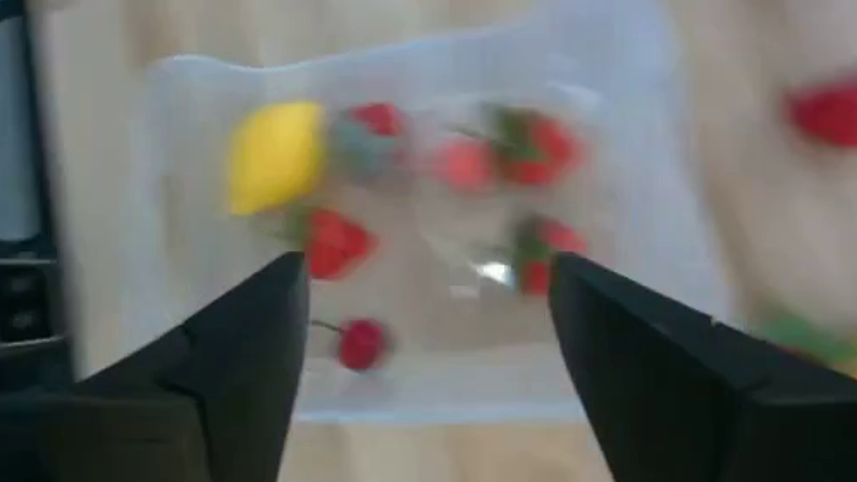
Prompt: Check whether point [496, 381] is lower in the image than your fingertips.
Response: yes

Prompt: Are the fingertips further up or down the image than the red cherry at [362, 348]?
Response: up

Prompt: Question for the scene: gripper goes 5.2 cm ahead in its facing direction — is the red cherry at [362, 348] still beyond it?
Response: yes

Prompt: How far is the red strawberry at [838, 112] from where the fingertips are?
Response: 19.2 cm

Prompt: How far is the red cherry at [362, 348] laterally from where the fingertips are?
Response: 2.5 cm left

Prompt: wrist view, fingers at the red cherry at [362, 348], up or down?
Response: down

